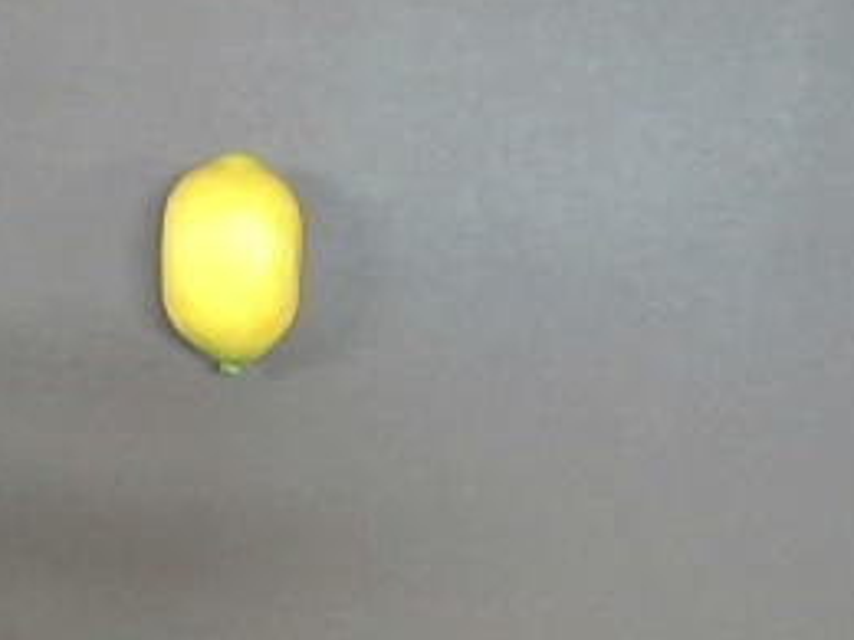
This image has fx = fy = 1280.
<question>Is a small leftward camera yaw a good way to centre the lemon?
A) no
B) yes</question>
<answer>B</answer>
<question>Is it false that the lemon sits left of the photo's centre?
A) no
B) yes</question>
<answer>A</answer>
